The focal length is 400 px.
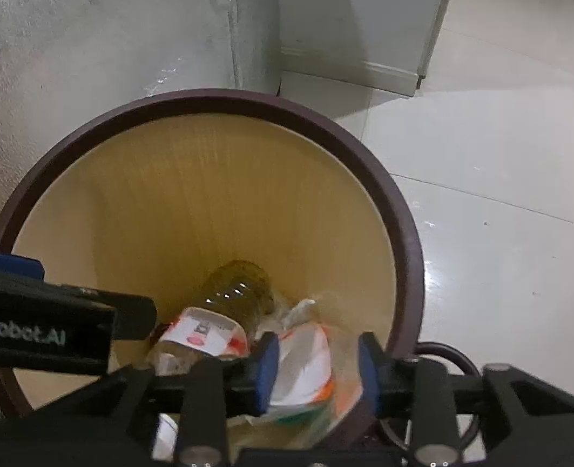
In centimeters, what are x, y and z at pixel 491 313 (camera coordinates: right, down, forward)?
(39.8, 15.7, 70.4)

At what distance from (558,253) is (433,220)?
319 millimetres

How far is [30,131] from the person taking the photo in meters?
0.28

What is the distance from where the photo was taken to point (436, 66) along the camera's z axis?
3.609 feet

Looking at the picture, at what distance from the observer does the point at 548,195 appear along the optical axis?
854mm

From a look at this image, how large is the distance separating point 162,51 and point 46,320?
436mm

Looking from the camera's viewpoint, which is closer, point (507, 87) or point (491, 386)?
point (491, 386)

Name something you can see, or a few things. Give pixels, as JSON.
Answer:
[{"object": "bag", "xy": [305, 372]}]

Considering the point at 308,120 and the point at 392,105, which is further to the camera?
the point at 392,105

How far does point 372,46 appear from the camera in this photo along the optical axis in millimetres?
943

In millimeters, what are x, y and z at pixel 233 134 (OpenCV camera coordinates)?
(-38, -69, 276)

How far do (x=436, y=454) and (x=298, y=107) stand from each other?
9.27 inches

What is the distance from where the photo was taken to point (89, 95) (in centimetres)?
34.5

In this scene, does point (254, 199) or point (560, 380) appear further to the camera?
point (560, 380)

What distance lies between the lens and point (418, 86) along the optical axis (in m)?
1.03

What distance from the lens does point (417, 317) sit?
0.19 metres

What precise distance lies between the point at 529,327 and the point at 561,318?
3.53 inches

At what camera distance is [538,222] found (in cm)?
81.3
